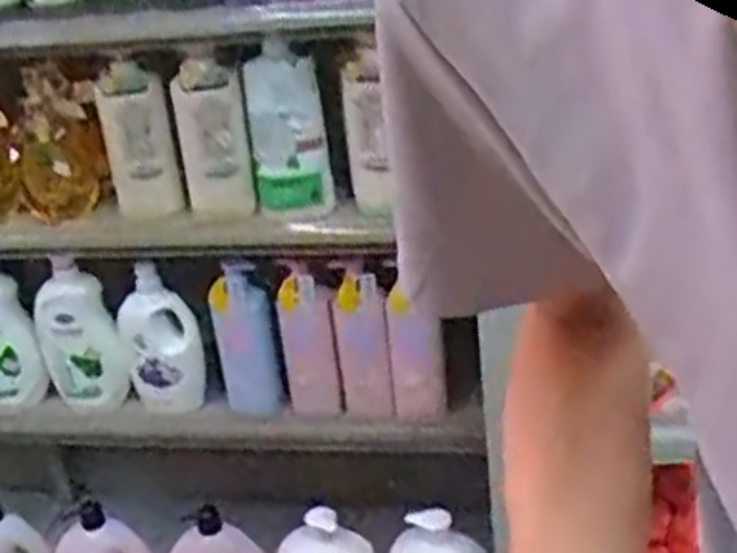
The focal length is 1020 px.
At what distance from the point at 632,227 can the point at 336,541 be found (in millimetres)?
1180

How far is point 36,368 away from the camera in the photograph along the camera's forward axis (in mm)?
1489

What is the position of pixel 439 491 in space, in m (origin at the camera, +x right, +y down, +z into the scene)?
(0.100, 0.305, 1.445)

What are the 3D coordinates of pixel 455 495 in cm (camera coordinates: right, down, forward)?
(12.2, 30.8, 143.8)

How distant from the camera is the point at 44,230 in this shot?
56.62 inches

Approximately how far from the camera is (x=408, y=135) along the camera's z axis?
42.8cm

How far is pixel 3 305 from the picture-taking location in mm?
1433

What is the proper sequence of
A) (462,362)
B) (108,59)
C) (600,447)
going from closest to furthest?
(600,447), (108,59), (462,362)

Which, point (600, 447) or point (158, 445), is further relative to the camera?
point (158, 445)

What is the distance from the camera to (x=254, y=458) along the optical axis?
1454 millimetres

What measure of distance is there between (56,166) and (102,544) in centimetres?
57.5

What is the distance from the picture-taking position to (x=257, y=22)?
46.42 inches

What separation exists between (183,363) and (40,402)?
264 millimetres

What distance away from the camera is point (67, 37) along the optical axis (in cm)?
121.2

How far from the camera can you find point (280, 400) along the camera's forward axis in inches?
55.64

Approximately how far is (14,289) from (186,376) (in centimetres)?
27.4

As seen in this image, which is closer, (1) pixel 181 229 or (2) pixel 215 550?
(1) pixel 181 229

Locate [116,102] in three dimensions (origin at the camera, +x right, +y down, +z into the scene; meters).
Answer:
(-0.313, -0.216, 1.259)

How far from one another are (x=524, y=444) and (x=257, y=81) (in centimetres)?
80.7

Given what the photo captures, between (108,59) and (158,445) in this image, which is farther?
(158,445)

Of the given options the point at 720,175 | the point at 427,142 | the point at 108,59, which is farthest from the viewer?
the point at 108,59

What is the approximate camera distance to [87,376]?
144.1 cm

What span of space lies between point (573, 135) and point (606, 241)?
45 mm
